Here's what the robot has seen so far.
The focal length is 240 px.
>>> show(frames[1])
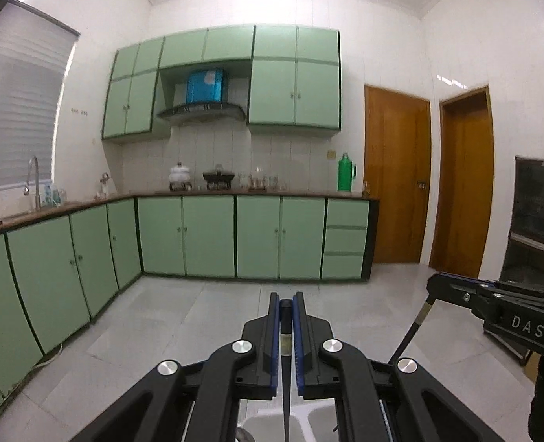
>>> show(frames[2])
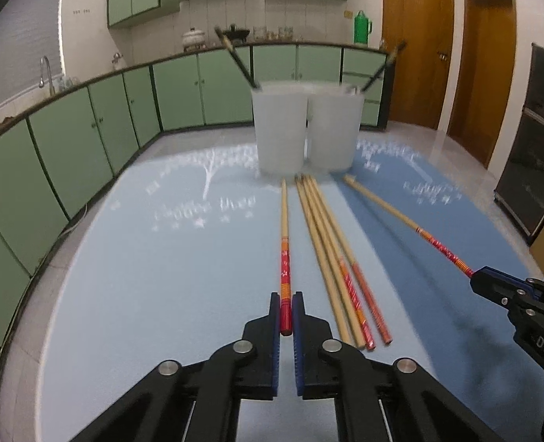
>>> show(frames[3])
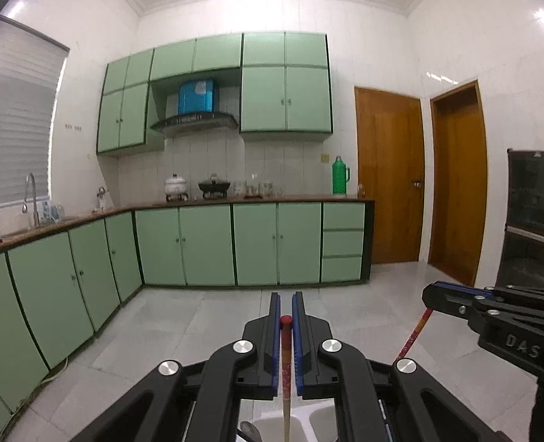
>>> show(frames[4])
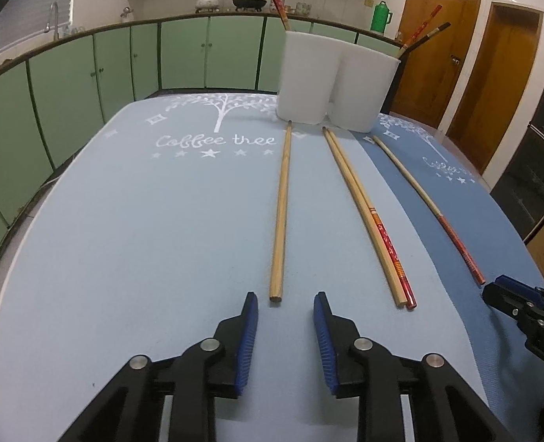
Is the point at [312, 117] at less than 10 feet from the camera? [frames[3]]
Yes.
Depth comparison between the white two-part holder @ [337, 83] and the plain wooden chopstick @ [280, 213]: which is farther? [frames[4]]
The white two-part holder.
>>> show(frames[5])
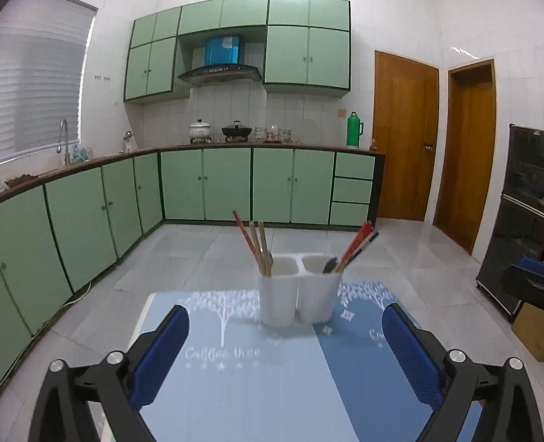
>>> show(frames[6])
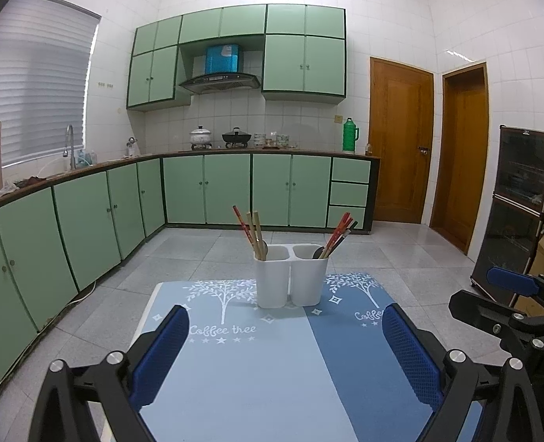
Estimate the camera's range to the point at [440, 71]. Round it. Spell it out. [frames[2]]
Six feet.
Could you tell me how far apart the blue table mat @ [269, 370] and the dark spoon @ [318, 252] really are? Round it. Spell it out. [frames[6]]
One foot.
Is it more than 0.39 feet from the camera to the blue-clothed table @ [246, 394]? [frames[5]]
Yes.
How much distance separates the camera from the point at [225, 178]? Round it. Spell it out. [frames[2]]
One foot.
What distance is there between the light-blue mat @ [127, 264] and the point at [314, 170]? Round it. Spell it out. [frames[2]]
One foot.
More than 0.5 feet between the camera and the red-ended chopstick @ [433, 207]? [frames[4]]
Yes.
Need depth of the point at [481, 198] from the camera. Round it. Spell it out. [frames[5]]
Six feet.
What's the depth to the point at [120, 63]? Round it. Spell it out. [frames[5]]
Six feet.
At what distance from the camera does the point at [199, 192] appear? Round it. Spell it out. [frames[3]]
Eight feet.
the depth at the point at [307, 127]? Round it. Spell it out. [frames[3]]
Six feet.
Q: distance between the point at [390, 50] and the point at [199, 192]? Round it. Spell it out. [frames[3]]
Nine feet.
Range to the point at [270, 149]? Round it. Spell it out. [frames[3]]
Eight feet.
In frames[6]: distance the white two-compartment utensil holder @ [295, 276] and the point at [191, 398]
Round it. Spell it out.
One foot.
